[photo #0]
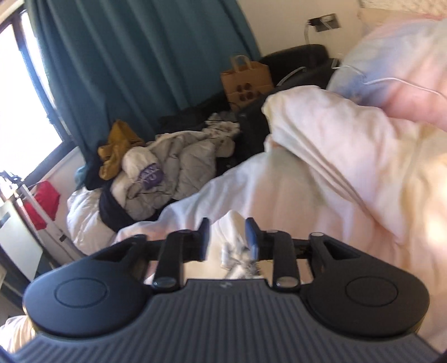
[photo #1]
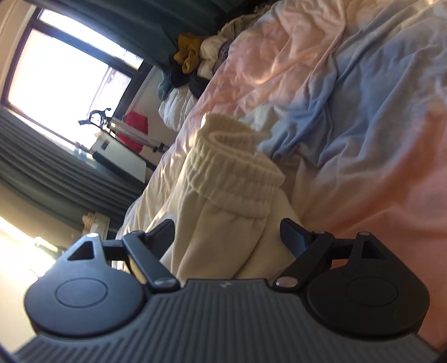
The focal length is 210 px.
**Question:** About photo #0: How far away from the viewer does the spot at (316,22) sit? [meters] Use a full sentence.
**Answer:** As far as I can tell, the spot at (316,22) is 0.885 m from the camera.

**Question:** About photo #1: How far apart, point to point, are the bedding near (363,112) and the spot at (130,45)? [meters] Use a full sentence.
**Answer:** As the crow flies, the bedding near (363,112) to the spot at (130,45) is 1.478 m.

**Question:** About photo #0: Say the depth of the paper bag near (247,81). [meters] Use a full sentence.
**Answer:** The range from the camera to the paper bag near (247,81) is 1.196 m.

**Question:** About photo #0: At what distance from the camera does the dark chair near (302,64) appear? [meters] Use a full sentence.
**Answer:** The dark chair near (302,64) lies at roughly 1.035 m from the camera.

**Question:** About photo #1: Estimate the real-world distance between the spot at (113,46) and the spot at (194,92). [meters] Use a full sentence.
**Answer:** As the crow flies, the spot at (113,46) to the spot at (194,92) is 1.031 m.

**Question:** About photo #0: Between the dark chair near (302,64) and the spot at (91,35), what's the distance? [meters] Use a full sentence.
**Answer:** The actual distance between the dark chair near (302,64) and the spot at (91,35) is close to 1.344 m.

